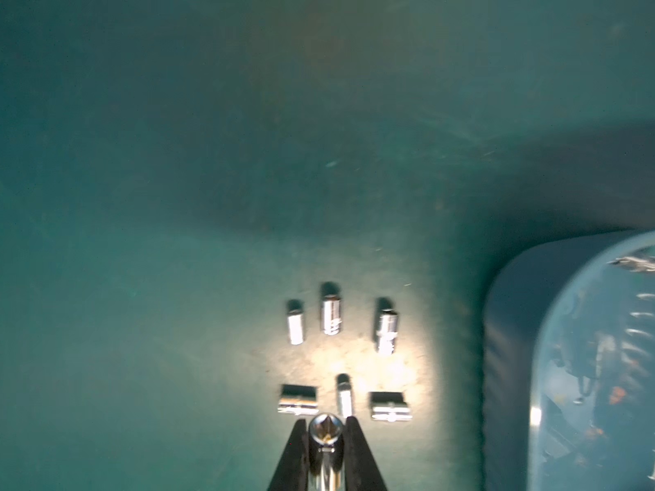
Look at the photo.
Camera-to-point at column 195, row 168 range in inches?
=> Depth: 6.6 inches.
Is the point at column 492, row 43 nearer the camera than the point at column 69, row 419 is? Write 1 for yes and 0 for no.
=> 1
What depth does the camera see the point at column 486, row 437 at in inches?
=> The camera is 7.4 inches from the point at column 486, row 437.
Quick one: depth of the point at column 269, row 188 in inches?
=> I'd estimate 6.7 inches.
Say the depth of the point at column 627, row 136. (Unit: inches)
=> The camera is 6.5 inches from the point at column 627, row 136.
